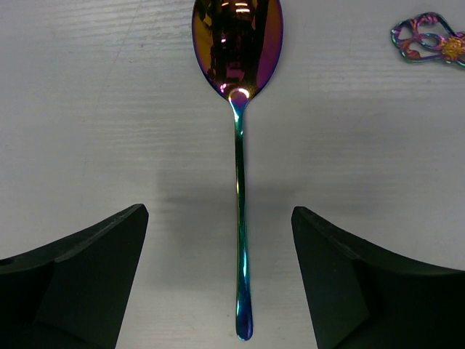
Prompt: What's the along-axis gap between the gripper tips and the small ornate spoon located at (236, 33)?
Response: 0.045 m

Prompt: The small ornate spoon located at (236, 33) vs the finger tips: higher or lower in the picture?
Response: higher

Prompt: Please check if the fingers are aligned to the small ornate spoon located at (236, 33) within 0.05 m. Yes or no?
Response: no

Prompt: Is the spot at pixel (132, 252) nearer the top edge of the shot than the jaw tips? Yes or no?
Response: no

